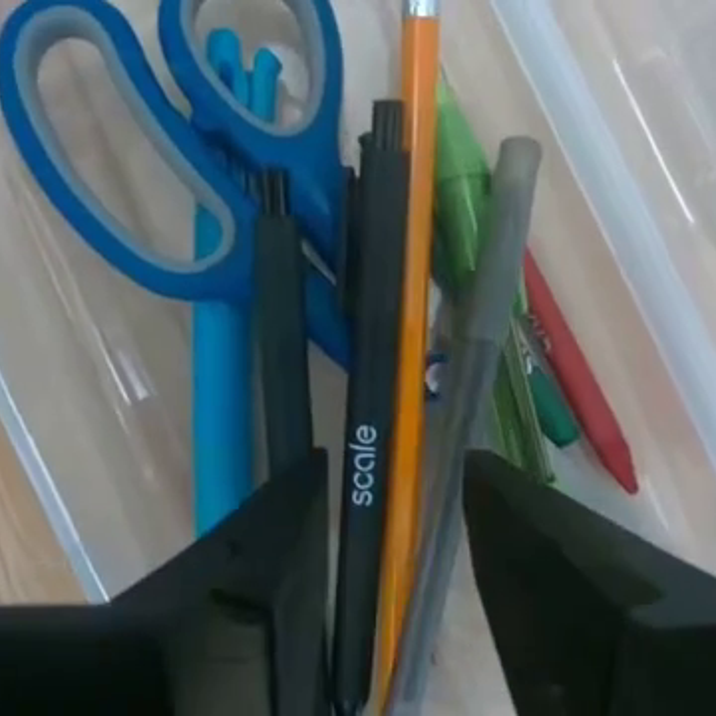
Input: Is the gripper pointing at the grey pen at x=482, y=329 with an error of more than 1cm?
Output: yes
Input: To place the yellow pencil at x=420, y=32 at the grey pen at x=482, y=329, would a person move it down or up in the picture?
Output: down
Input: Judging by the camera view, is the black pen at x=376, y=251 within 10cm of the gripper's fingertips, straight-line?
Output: yes
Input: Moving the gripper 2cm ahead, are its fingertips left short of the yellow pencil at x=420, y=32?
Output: yes
